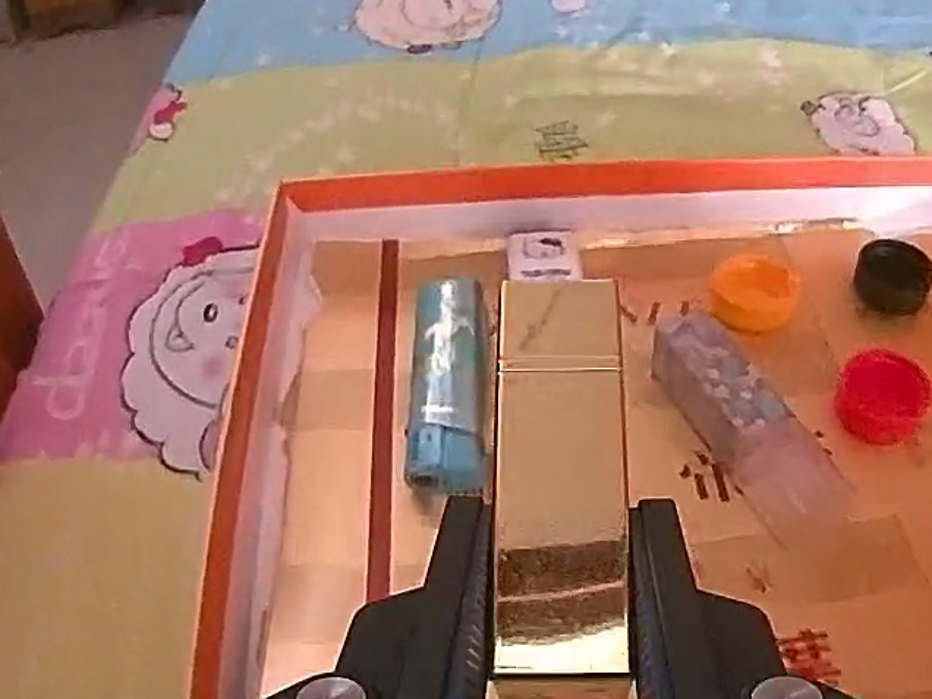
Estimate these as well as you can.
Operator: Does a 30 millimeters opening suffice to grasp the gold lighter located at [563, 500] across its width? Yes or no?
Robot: yes
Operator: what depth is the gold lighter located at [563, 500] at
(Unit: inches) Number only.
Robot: 4.7
